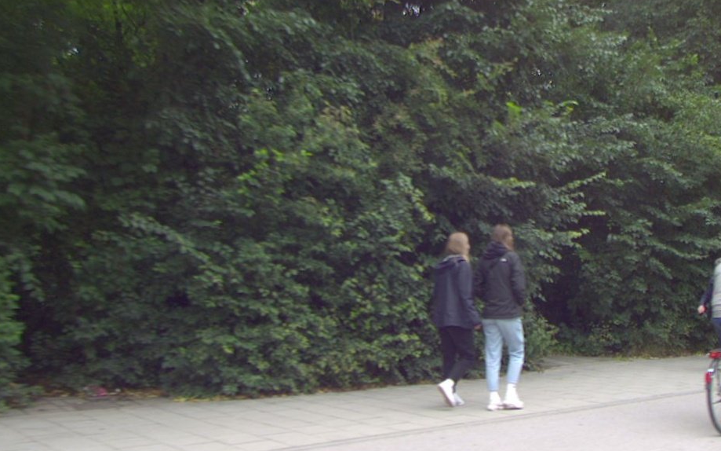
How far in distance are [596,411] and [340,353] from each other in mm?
2860

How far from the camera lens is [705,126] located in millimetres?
14723

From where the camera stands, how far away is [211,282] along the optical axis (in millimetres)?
8171

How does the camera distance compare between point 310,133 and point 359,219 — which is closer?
point 310,133

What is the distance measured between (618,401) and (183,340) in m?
4.69

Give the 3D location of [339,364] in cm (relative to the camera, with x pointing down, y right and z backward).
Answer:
(153, -24, -885)

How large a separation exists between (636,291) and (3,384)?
989cm

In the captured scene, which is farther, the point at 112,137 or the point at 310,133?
the point at 112,137

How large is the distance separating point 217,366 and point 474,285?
287 centimetres

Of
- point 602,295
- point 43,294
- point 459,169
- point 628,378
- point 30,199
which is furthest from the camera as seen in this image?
point 602,295

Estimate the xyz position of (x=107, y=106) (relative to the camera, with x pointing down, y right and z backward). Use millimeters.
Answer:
(-1339, -2998, -9486)

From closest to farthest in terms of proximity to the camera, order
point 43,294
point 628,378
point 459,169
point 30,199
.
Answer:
point 30,199, point 43,294, point 459,169, point 628,378

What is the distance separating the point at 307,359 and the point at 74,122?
3586 mm

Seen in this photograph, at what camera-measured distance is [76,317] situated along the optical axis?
8.40 m

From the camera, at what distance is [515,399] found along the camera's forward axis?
7.51 m

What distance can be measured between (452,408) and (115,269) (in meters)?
3.83

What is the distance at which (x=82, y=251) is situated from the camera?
8.44 meters

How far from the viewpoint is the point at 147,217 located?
855 centimetres

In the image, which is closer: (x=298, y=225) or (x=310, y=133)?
(x=310, y=133)

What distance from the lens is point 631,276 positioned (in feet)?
43.6

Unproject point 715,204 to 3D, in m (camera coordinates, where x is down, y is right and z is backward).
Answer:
(-0.37, 6.62, -14.37)

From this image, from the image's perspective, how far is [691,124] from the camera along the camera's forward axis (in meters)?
14.3

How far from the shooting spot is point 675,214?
13.7 meters
